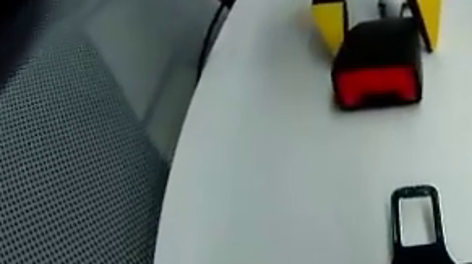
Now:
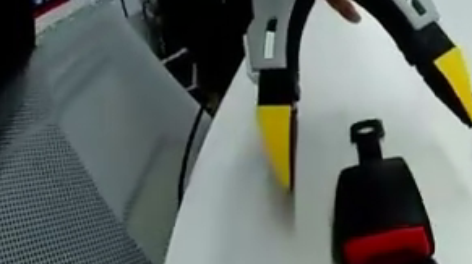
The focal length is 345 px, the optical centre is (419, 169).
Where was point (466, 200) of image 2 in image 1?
out of view
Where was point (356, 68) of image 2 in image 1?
out of view
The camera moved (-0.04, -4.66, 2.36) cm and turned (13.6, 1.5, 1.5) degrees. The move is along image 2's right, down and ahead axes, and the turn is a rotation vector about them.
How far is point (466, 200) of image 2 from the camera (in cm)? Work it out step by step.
In image 1: out of view, so can't triangulate
Depth by eye ≈ 22.6 cm
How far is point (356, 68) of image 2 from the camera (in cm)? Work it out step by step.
In image 1: out of view, so can't triangulate
Depth by eye ≈ 41.5 cm
